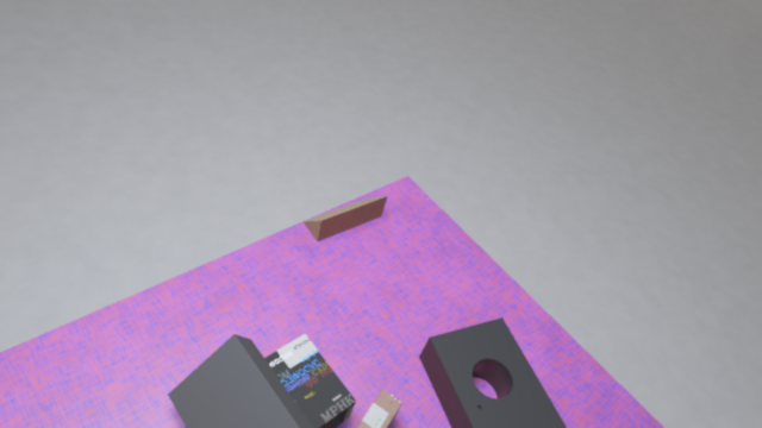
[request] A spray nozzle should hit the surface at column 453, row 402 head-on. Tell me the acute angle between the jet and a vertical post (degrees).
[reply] 89
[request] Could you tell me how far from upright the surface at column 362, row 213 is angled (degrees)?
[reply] 1
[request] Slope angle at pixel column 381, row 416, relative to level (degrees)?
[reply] 0
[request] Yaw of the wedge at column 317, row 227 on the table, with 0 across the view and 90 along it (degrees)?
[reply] 35
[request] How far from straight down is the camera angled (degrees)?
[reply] 44
